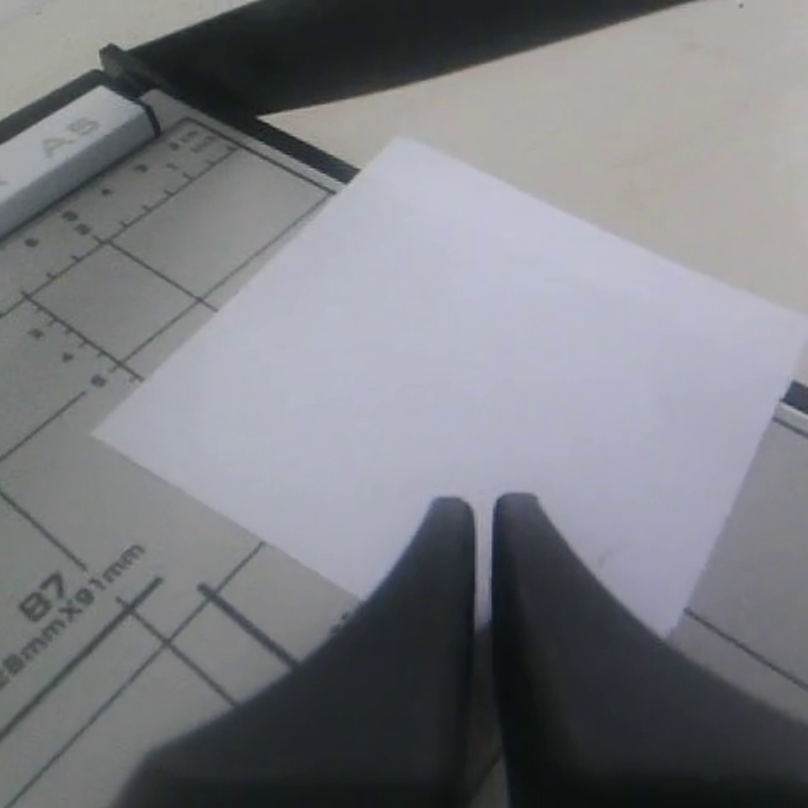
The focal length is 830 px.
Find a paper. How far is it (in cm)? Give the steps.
Position in the image: (455, 337)
Endpoints: (231, 299), (724, 521)
Apparent span = sqrt((724 - 231)**2 + (521 - 299)**2) = 541 px
Actual span ~ 11.0 cm
Depth = focal length * actual span / apparent span = 830 * 11.0 / 541 = 16.9 cm
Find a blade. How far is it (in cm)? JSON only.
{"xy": [371, 42], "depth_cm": 16.5}
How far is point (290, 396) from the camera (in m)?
0.16
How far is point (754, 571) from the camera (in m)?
0.14
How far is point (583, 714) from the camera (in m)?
0.06
